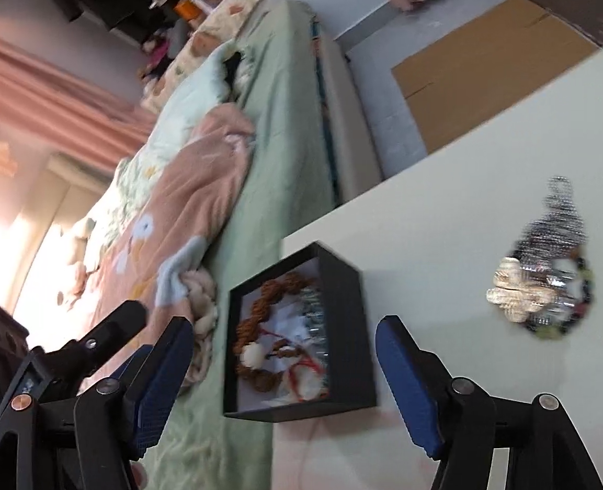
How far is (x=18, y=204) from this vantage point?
1640mm

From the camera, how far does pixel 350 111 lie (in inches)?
34.04

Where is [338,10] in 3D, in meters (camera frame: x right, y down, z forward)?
(0.202, -1.167, 1.298)

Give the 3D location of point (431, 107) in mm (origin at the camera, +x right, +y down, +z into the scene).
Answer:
(420, -432, 904)

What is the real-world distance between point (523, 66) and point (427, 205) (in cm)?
85.9

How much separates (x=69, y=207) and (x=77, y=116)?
72.6 cm

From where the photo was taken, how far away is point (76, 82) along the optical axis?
1449 mm

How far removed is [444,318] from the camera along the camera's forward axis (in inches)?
7.87

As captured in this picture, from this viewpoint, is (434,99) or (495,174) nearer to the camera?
(495,174)

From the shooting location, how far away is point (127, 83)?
179.9 centimetres

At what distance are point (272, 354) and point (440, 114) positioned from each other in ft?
3.010

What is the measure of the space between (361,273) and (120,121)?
1991 millimetres

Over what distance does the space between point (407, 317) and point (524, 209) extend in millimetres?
115

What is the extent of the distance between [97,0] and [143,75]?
0.716m

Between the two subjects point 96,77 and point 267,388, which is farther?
point 96,77

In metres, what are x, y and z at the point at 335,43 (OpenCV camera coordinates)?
(0.176, -0.964, 1.326)

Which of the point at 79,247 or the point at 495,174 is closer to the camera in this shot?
the point at 495,174

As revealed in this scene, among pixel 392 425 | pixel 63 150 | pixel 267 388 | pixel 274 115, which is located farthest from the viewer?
pixel 63 150

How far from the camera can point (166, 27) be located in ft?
6.507

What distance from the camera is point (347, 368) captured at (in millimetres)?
193

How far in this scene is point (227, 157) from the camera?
1.848 feet

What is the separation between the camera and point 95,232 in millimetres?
1254

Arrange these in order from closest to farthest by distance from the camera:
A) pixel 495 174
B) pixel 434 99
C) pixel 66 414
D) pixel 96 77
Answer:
pixel 66 414 < pixel 495 174 < pixel 434 99 < pixel 96 77
